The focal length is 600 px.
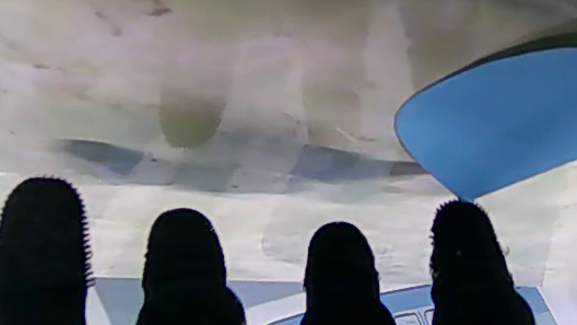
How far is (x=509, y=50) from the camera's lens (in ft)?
0.352

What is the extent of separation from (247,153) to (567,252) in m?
0.272

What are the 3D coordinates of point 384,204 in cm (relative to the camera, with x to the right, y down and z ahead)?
(3.6, 1.5, 22.2)

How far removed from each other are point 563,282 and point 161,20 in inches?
20.84

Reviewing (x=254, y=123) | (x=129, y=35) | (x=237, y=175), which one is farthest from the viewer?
(x=237, y=175)

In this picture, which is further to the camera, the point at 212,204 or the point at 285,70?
the point at 212,204

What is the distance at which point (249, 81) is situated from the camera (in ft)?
0.390

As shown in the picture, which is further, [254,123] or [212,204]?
[212,204]

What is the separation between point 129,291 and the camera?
42.9cm

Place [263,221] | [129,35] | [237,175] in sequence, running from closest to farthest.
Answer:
[129,35], [237,175], [263,221]

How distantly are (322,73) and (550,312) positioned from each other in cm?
57.2

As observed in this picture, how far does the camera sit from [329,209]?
0.741 ft

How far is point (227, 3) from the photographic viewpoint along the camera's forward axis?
9.2 cm

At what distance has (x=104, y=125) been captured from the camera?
0.141 meters

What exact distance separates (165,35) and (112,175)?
8.4cm

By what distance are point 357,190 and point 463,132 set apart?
63mm

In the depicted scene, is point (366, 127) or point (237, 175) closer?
point (366, 127)

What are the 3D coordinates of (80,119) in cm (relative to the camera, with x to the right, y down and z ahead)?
(-4.5, -1.0, 13.6)

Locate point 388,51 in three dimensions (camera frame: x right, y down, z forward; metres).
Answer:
(0.019, -0.020, 0.108)

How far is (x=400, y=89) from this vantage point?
0.123m

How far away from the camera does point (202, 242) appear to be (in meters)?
0.130

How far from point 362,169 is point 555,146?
0.058 meters

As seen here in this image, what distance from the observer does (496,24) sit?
98mm
